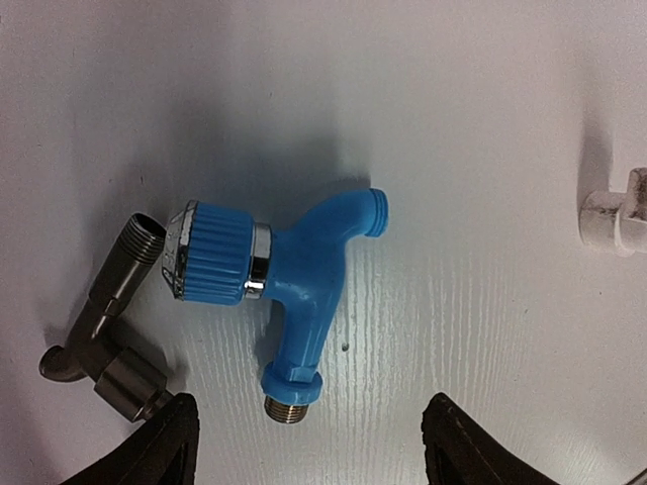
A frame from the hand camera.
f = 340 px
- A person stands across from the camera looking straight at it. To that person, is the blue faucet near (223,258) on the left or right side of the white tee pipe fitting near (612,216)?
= right
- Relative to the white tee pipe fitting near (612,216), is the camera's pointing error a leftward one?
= yes
